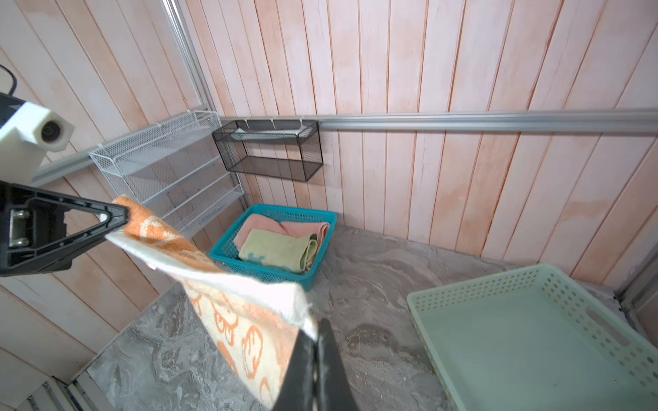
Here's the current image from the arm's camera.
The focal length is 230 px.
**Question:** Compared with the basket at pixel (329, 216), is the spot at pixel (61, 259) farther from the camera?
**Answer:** no

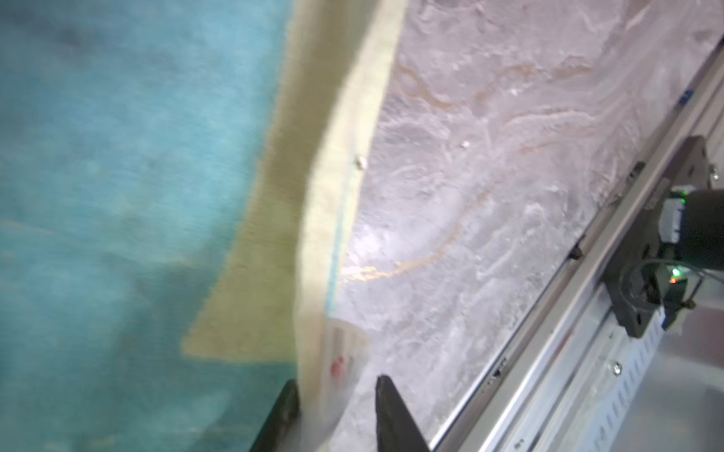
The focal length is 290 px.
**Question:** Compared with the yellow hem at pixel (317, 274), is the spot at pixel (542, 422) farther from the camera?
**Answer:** yes

